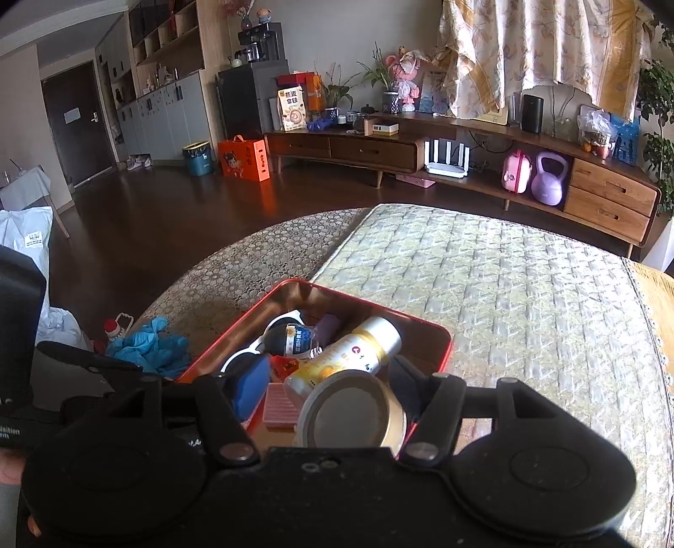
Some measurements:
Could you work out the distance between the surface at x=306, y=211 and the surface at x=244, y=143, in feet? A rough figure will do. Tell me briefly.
Close to 3 ft.
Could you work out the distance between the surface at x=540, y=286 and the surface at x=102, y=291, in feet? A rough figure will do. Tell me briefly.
Close to 6 ft.
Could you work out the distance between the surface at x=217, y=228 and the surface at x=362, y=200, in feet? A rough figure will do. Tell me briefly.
Close to 3 ft.
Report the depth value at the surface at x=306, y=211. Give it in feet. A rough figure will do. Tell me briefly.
About 6 ft.
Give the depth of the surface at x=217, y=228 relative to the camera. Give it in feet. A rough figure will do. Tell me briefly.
It's 6 ft away.
